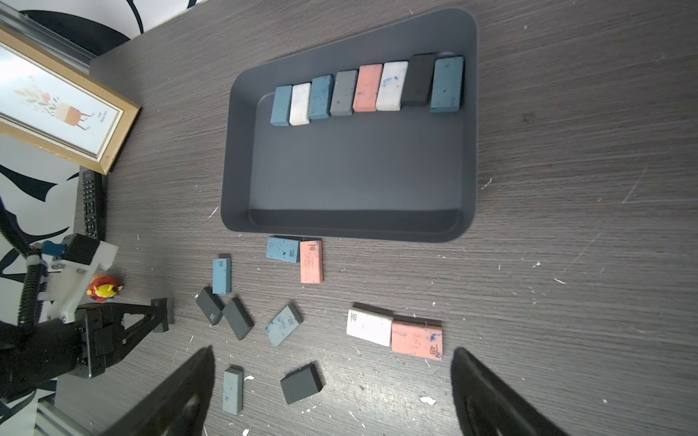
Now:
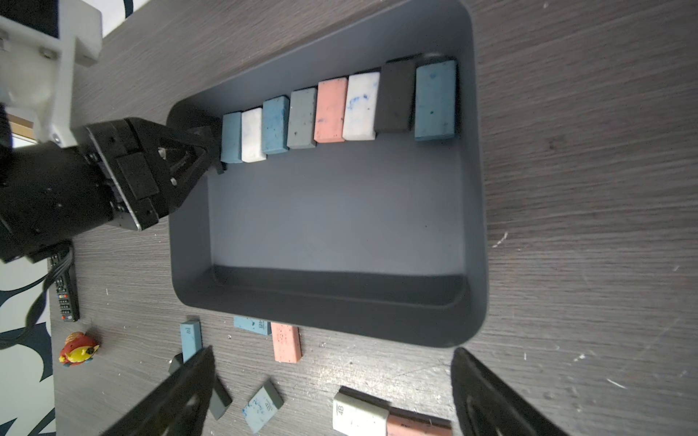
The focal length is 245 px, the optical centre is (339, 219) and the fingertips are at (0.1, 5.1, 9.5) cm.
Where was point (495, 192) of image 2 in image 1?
[485, 150]
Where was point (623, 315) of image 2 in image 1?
[566, 233]
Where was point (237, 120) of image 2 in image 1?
[288, 91]
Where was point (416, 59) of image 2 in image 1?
[436, 54]
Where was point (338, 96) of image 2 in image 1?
[374, 77]
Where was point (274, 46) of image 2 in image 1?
[324, 39]
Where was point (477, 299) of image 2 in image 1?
[466, 219]
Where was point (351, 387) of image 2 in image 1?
[363, 303]
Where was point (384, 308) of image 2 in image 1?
[396, 234]
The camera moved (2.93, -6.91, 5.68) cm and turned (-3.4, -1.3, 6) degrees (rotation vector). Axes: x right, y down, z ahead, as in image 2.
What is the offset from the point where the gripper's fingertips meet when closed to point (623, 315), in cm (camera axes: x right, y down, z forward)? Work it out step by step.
Same point in image 1: (566, 233)
Lens distortion: small
With the camera's turn undone = (566, 233) rotated by (3.4, 1.3, -6) degrees = (576, 194)
Shift in y = 194 − 315 = -121 px
Pixels from centre = 194 − 219 = -25 px
Depth = (focal length × move down − pixels from centre × move ahead) ÷ shift = (245 × (-6.91) − (-25) × 5.68) ÷ (-121) = (-1692.95 − (-142)) ÷ (-121) = -1550.95 ÷ (-121) = 12.8 cm
Right of the camera ≈ 14.9 cm
Down from the camera ≈ 4.7 cm
Offset = (right, down, depth) − fingertips = (14.9, 4.7, 12.8) − (0.1, 5.1, 9.5) = (14.8, -0.4, 3.3) cm
Would closing now pinch that exact spot? no
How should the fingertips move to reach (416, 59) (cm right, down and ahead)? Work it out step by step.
Same point in image 1: (436, 54)
Lens distortion: small, but non-square pixels can throw off triangulation
Depth ≈ 17.0 cm
Right of the camera ≈ 5.4 cm
Down from the camera ≈ -10.3 cm
Offset = (right, down, depth) − fingertips = (5.4, -10.3, 17.0) − (0.1, 5.1, 9.5) = (5.3, -15.4, 7.5) cm
Would closing now pinch that exact spot? no
